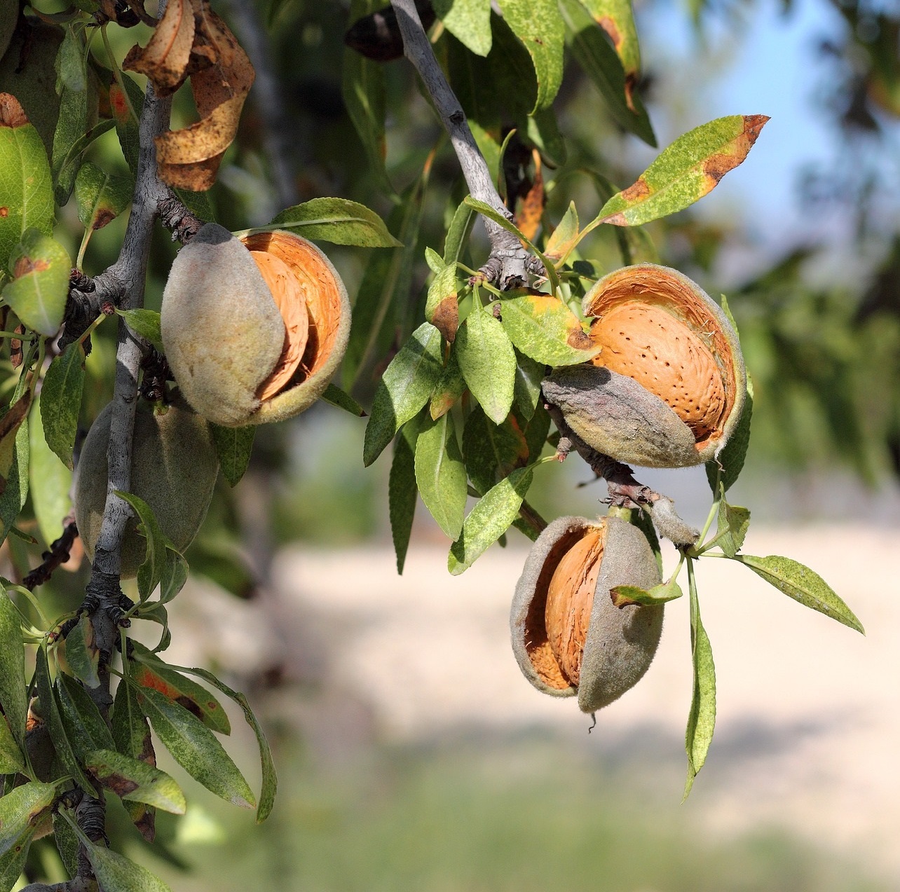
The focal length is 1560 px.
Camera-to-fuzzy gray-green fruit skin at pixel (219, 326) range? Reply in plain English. Measured from the camera, the fuzzy gray-green fruit skin at pixel (219, 326) is 29 cm away.
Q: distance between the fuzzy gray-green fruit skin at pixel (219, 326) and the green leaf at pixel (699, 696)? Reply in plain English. The Euclidean distance from the fuzzy gray-green fruit skin at pixel (219, 326) to the green leaf at pixel (699, 696) measures 12 cm.
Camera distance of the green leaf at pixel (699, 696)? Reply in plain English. The green leaf at pixel (699, 696) sits 31 cm from the camera.
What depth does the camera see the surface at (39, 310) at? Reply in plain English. The picture puts the surface at (39, 310) at a depth of 27 cm.
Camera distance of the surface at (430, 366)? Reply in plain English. The camera sees the surface at (430, 366) at a depth of 32 cm.
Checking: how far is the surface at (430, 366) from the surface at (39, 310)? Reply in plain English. The surface at (430, 366) and the surface at (39, 310) are 8 cm apart.
